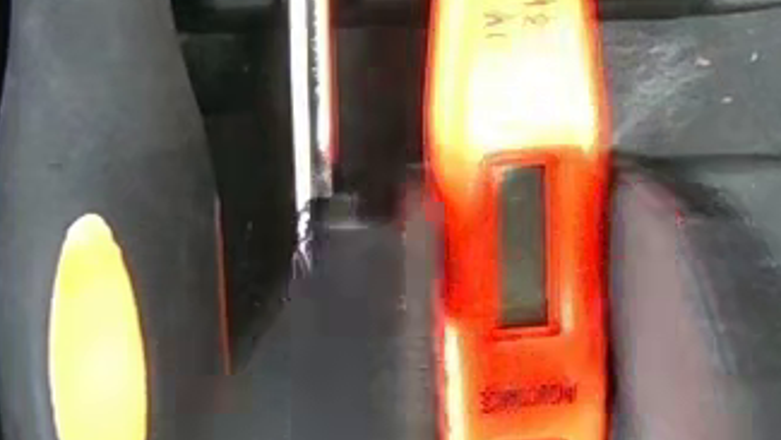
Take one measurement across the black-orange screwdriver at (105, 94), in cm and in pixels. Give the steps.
True size ≈ 1.7 cm
Endpoints: (2, 99), (189, 91)
Apparent size = √((189 - 2)² + (99 - 91)²) = 187 px
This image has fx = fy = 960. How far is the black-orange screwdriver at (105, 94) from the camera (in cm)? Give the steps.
Depth = focal length × true size / apparent size = 960 × 1.7 / 187 = 8.7 cm
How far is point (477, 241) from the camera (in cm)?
10.6
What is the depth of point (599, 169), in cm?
10.9
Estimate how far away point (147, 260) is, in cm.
9.0
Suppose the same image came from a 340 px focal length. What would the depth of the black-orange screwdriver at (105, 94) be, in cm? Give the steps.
Depth = focal length × true size / apparent size = 340 × 1.7 / 187 = 3.1 cm
